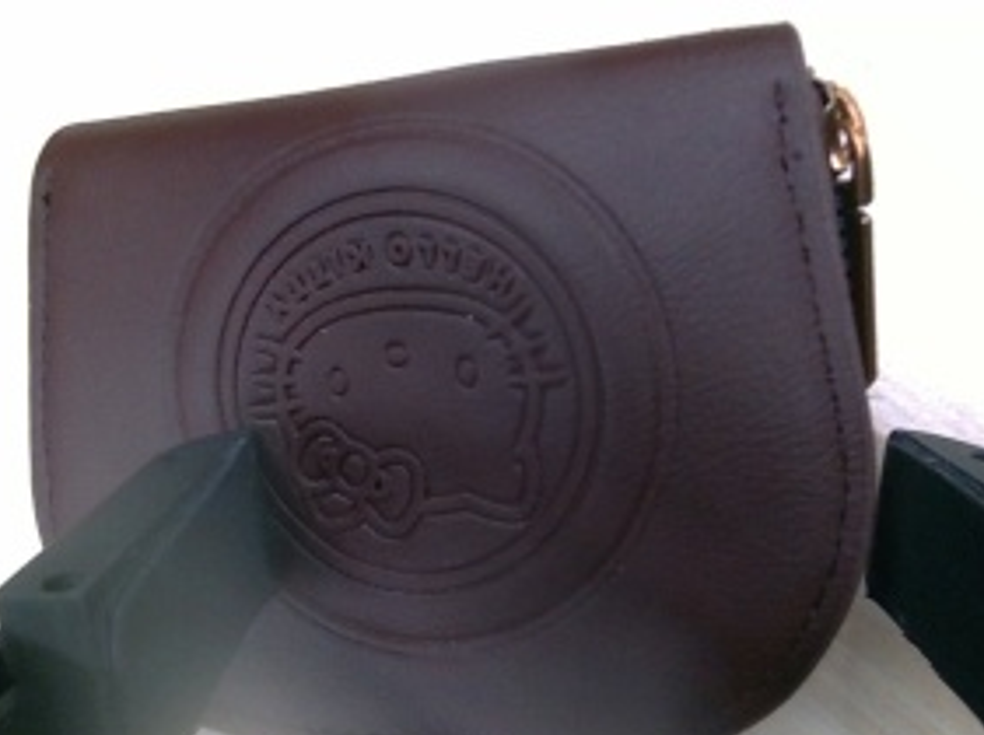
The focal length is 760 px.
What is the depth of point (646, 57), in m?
0.08
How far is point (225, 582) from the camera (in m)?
0.08
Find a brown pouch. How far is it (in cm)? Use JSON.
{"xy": [477, 274], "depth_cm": 8.8}
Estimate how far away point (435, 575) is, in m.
0.09
